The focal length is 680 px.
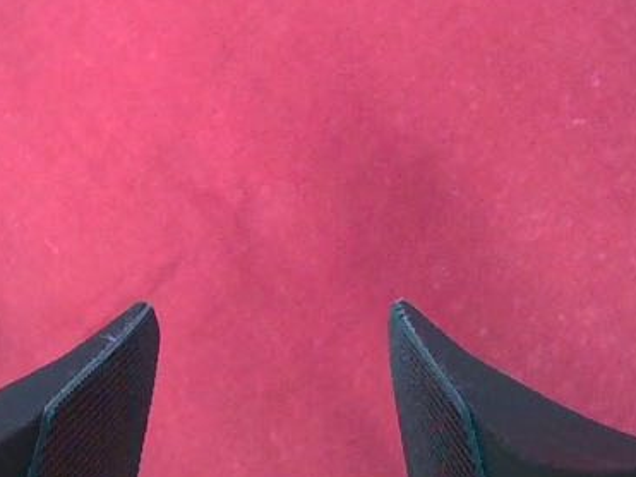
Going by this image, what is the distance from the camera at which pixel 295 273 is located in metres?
0.261

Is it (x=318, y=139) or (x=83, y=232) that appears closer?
(x=318, y=139)

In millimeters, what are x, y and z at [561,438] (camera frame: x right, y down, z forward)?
(28, 23, 77)

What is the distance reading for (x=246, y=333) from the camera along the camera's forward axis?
0.871 ft

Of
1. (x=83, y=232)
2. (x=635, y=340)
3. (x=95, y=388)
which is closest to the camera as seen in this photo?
(x=95, y=388)

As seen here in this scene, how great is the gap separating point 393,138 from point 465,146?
0.026 m

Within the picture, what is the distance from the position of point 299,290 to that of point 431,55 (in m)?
0.101

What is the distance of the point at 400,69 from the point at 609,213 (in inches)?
3.54

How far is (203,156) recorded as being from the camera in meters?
0.271

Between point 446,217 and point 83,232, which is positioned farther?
point 83,232

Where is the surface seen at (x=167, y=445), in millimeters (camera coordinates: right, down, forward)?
(-62, 84, 273)

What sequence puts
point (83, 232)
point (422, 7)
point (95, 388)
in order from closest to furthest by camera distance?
1. point (95, 388)
2. point (422, 7)
3. point (83, 232)

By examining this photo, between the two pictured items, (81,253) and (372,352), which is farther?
(81,253)

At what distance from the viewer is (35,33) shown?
0.962ft

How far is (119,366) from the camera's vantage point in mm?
116

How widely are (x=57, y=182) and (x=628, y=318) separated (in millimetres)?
232

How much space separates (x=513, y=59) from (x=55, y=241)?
201mm

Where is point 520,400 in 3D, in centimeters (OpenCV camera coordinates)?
(2.7, 2.2, 9.2)

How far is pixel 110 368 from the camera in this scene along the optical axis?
0.361 ft

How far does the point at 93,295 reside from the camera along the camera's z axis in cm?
28.3

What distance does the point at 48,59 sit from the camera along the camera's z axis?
0.955 feet

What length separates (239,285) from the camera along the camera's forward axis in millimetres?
267

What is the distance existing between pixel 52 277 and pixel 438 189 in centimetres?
16.8
